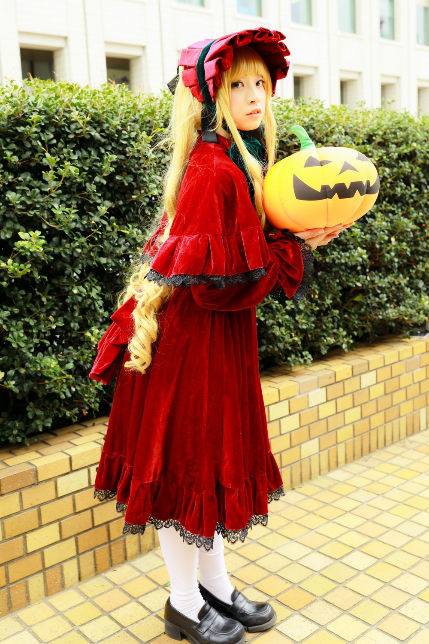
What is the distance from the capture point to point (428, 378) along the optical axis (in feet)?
15.0

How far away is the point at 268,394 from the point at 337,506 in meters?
0.74

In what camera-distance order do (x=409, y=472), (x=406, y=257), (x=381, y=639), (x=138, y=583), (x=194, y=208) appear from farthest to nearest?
1. (x=406, y=257)
2. (x=409, y=472)
3. (x=138, y=583)
4. (x=381, y=639)
5. (x=194, y=208)

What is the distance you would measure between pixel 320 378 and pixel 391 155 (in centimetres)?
166

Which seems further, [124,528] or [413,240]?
[413,240]

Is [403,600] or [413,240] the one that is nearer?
[403,600]

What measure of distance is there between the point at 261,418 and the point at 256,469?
7.1 inches

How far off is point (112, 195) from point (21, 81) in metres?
0.65

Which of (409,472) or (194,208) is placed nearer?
(194,208)

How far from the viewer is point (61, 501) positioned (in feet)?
8.58

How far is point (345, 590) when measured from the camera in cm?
262

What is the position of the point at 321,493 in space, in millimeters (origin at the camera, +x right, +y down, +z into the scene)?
(632, 1016, 3555)

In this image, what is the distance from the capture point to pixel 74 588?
268cm

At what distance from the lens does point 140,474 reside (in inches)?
81.2

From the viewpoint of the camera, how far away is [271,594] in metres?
2.62

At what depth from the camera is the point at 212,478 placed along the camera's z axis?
202 centimetres

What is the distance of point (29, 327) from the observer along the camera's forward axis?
8.84 ft

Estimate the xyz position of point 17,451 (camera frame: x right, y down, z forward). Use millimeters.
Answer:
(-891, 583, 2713)

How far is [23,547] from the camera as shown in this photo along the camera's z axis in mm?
2516

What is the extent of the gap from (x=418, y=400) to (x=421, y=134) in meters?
1.96

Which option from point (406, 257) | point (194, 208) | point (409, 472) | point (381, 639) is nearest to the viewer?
point (194, 208)

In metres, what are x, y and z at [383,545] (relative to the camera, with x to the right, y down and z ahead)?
(0.84, 1.10, 2.97)

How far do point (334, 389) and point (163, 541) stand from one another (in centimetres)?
190
